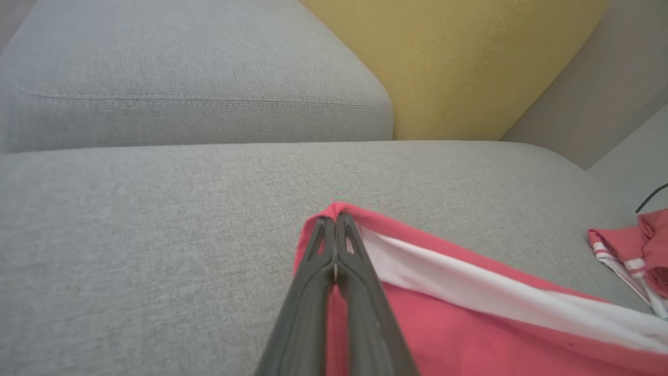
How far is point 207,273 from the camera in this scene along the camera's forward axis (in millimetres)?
127

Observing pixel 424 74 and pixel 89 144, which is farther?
pixel 424 74

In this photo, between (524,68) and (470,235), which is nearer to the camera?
(470,235)

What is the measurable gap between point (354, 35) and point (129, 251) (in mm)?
659

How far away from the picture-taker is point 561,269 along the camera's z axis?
205mm

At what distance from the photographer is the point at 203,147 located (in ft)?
0.667

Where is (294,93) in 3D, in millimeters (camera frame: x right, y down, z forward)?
(-56, -150, 362)

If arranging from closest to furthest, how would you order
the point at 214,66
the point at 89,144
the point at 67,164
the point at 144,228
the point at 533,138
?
the point at 144,228 → the point at 67,164 → the point at 89,144 → the point at 214,66 → the point at 533,138

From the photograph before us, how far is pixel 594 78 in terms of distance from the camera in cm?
49.2

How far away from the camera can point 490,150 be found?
376mm

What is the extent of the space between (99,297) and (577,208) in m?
0.448

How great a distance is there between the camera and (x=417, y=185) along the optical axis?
23.4cm

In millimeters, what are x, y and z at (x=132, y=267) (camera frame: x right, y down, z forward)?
(-97, 33, 120)

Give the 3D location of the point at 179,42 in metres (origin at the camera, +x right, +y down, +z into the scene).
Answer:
(-0.199, -0.203, 0.321)

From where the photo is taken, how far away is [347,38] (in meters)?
0.628

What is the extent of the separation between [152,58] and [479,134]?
0.600m

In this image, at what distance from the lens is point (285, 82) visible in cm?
36.0

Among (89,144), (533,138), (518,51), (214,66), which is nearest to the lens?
(89,144)

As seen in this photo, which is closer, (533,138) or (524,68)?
(524,68)

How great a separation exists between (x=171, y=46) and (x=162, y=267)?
31.7 centimetres

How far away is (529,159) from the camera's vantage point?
0.396 meters

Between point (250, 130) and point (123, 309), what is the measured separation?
0.271 metres

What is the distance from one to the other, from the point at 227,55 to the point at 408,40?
0.342 metres
